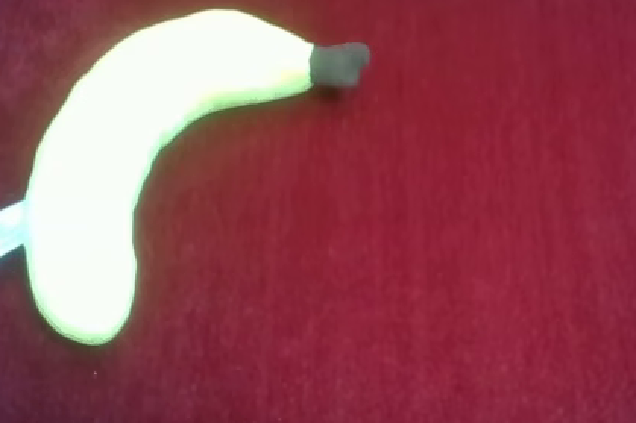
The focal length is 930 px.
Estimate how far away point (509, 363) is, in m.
0.363
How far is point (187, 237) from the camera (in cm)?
39.3
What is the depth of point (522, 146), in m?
0.419
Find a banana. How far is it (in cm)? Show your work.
Position in the image: (190, 67)
Opposite edges: (29, 278), (272, 25)
Apparent size = √((272 − 29)² + (278 − 25)²) = 351 px
Actual size ≈ 15.4 cm
Depth = focal length × actual size ÷ apparent size = 930 × 15.4 ÷ 351 = 40.8 cm
